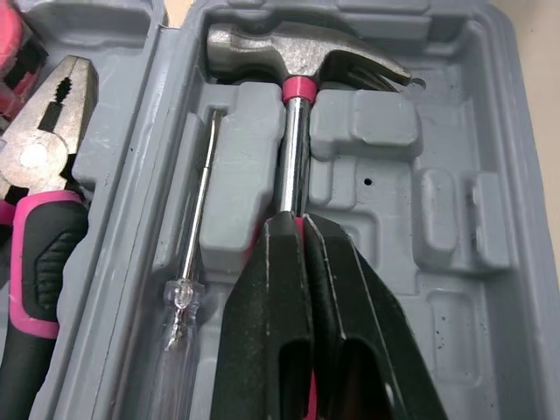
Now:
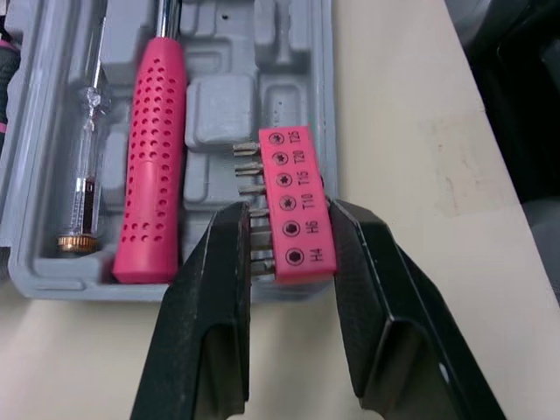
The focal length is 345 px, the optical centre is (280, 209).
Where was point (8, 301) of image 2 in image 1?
out of view
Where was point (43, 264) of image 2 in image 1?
out of view
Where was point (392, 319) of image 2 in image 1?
on the gripper
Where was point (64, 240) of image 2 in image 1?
out of view
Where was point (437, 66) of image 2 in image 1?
out of view
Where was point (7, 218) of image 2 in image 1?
out of view
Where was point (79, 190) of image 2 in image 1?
out of view
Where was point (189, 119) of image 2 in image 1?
hidden
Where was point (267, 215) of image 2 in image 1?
out of view
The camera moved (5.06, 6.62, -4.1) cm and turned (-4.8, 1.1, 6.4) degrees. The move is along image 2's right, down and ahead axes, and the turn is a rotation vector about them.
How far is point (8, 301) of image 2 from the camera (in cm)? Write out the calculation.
In image 1: out of view, so can't triangulate
Estimated depth ≈ 13.6 cm
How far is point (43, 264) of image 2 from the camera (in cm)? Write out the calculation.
In image 1: out of view, so can't triangulate
Estimated depth ≈ 12.1 cm
